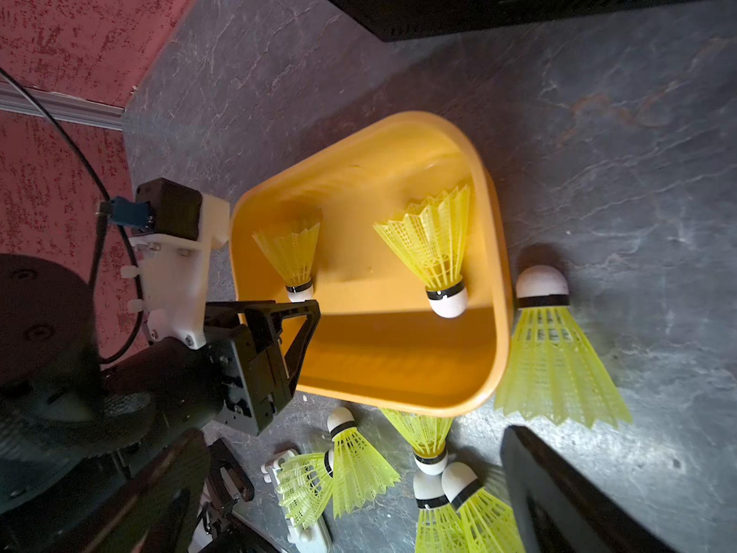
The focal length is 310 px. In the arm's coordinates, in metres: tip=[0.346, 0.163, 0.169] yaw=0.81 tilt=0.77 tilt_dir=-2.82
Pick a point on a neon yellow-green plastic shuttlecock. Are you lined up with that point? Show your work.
Neon yellow-green plastic shuttlecock: pixel (366, 475)
Going straight down, the gripper lands at: (505, 326)
Offset right in the image ≈ -0.089 m
Offset up in the image ≈ -0.129 m
Image right, in the arm's axes = (cos(yaw), sin(yaw)) = (cos(0.81), sin(0.81)) = (0.689, 0.724)
Image up, in the arm's axes = (-sin(yaw), cos(yaw)) = (-0.724, 0.689)
Move = offset right × image right + offset up × image up = -0.089 × (0.689, 0.724) + (-0.129) × (-0.724, 0.689) = (0.032, -0.153) m
Target = tip + move = (0.346, 0.163) + (0.032, -0.153) = (0.378, 0.010) m
Length of the move = √(0.032² + (-0.153)²) = 0.156 m
Lined up (within 0.02 m)? 0.156 ≥ 0.02, so no
